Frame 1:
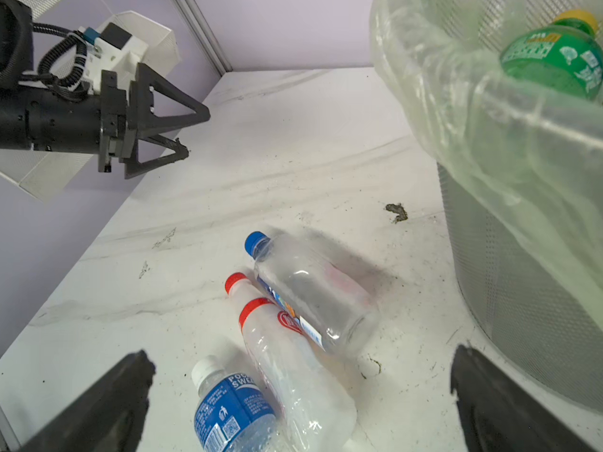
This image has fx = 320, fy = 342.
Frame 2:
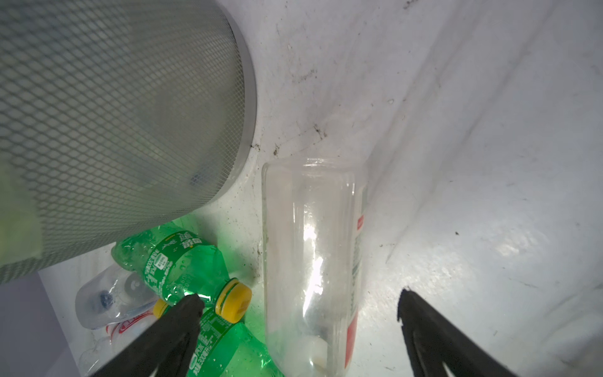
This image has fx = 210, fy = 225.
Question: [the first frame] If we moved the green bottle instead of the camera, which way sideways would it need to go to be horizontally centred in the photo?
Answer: Left.

